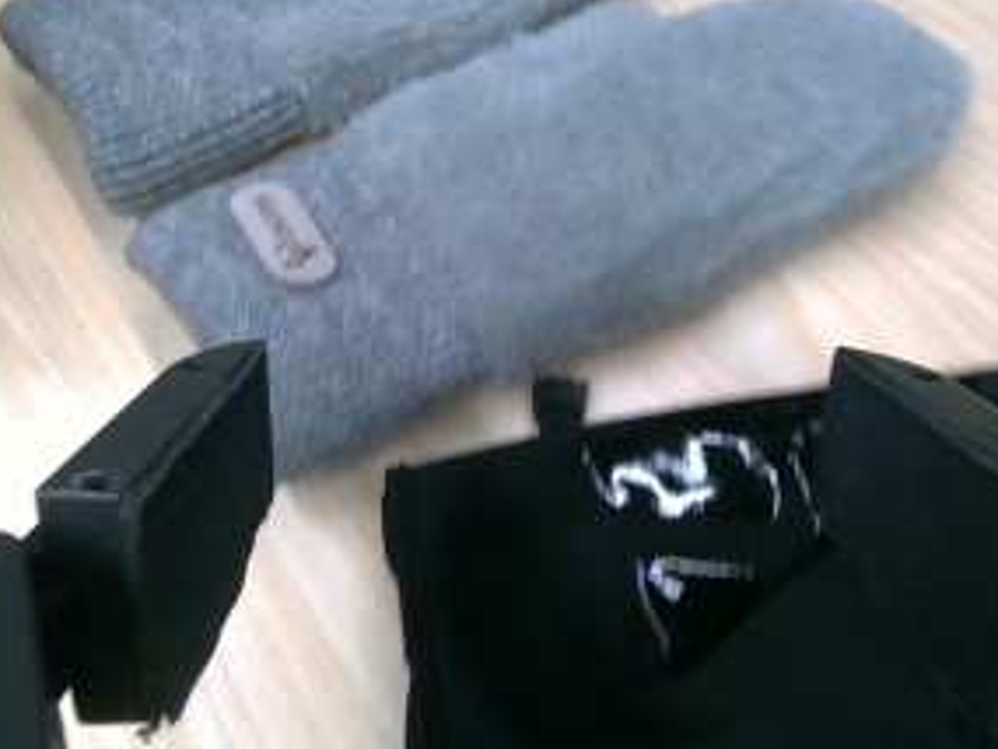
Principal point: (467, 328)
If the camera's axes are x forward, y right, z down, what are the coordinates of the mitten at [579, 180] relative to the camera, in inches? (7.4, 1.1, -1.4)
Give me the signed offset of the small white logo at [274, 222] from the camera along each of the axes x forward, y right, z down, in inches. (7.2, -1.8, -1.0)
